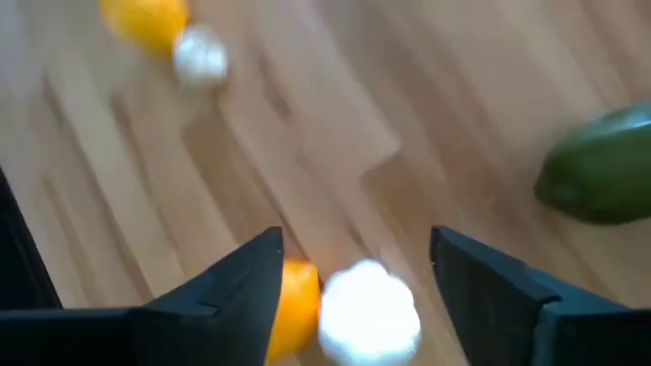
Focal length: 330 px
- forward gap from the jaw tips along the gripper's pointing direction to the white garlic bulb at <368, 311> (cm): 3.3
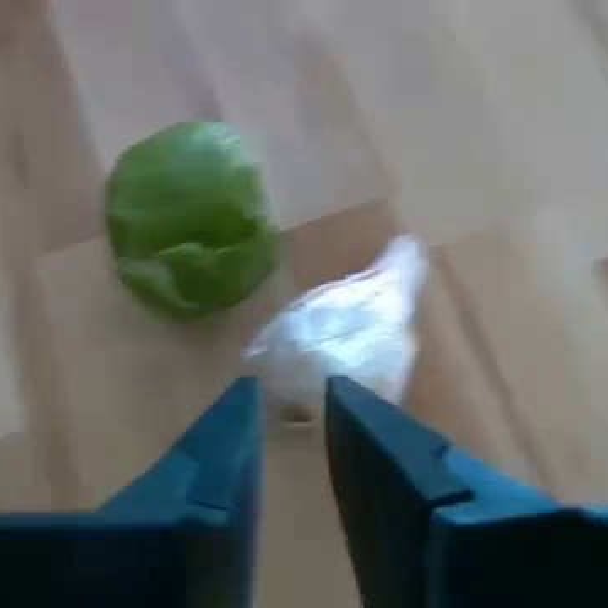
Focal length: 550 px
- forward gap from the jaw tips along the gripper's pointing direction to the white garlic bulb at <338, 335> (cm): 2.7
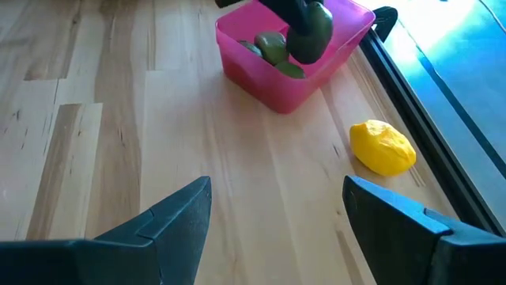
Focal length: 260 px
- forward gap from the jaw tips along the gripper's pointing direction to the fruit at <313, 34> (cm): 20.8
